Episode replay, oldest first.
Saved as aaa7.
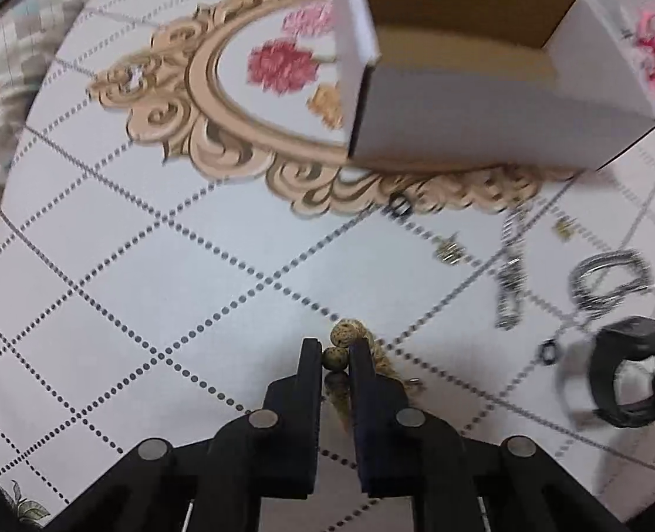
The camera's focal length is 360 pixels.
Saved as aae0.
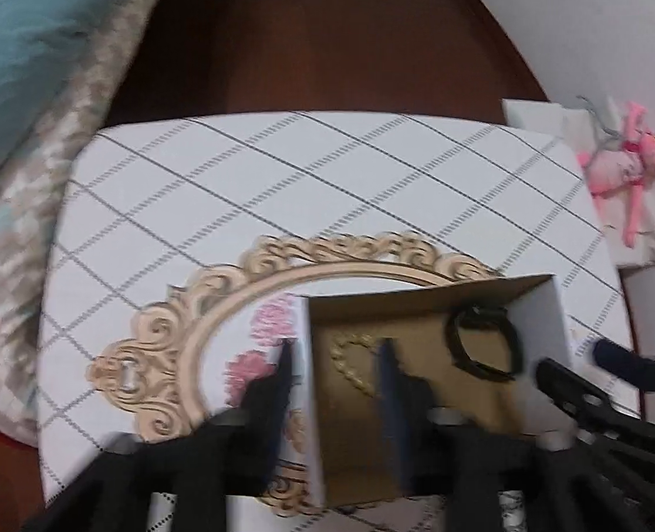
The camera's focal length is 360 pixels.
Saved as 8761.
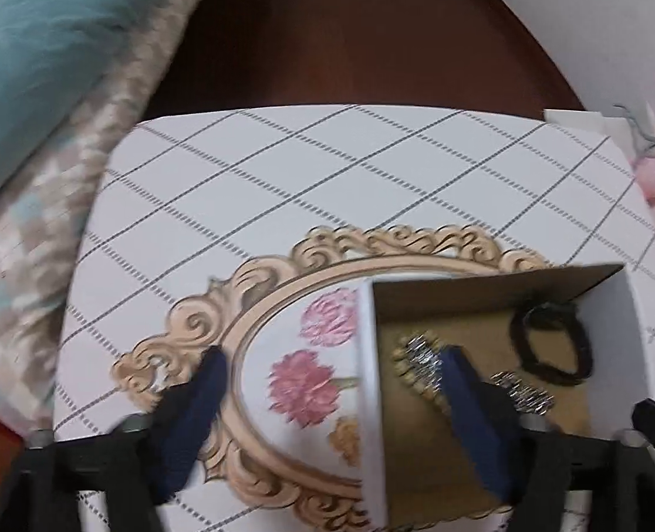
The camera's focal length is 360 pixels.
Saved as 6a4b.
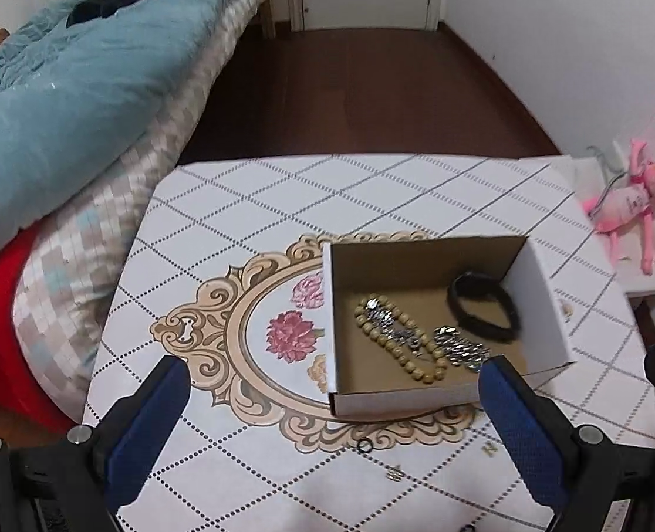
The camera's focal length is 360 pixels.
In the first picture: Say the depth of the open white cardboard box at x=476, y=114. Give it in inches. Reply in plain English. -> Around 5.4 in.
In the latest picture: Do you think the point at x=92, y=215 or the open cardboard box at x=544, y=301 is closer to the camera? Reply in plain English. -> The open cardboard box at x=544, y=301 is the nearer one.
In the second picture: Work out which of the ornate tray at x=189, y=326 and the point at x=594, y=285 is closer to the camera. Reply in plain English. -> Looks like the ornate tray at x=189, y=326.
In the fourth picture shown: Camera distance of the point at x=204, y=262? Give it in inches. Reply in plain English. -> The camera is 13.8 in from the point at x=204, y=262.
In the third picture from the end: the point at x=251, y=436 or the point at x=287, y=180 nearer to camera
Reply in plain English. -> The point at x=251, y=436, I think.
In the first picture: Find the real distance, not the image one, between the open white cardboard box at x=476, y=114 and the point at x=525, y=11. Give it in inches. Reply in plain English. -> Around 5.5 in.
